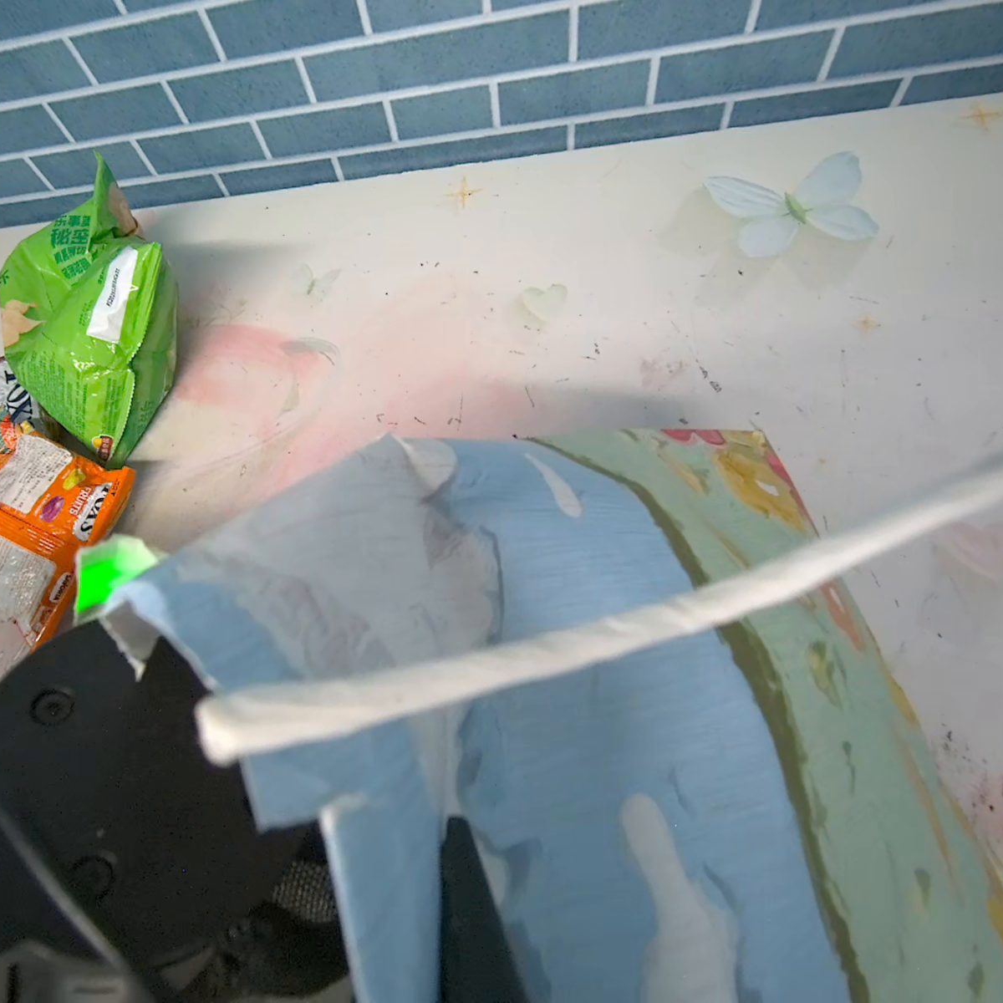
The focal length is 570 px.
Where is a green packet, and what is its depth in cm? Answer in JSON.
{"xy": [84, 280], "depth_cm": 39.5}
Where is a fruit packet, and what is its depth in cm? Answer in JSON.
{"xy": [28, 503], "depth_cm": 39.1}
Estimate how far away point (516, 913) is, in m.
0.10
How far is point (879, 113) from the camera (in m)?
0.43
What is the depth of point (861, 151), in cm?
42.3
